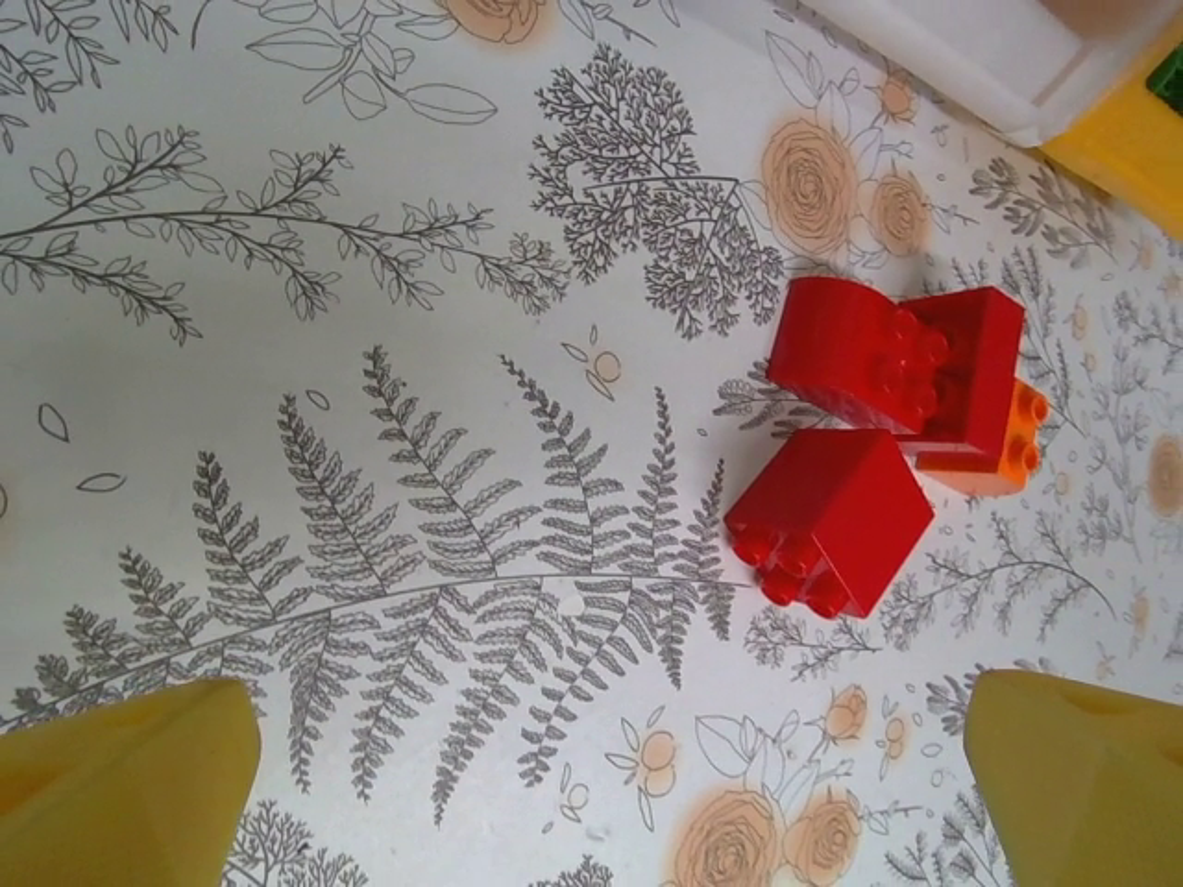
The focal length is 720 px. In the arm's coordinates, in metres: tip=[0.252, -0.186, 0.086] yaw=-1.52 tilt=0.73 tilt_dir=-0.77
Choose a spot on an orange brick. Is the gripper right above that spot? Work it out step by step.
Orange brick: at (1015, 453)
Where the gripper would land: (426, 612)
Error right in the picture ≈ 0.171 m
Error up in the picture ≈ 0.032 m
Picture right, in the arm's axes = (cos(yaw), sin(yaw)) = (cos(-1.52), sin(-1.52)) = (0.051, -0.999)
Picture up, in the arm's axes = (-sin(yaw), cos(yaw)) = (0.999, 0.051)
Move = error right * picture right + error up * picture up = 0.171 * (0.051, -0.999) + 0.032 * (0.999, 0.051) = (0.041, -0.169) m
Target = tip + move = (0.252, -0.186) + (0.041, -0.169) = (0.293, -0.355) m
Length of the move = sqrt(0.041^2 + (-0.169)^2) = 0.174 m
Lined up (within 0.02 m)? 0.174 >= 0.02, so no
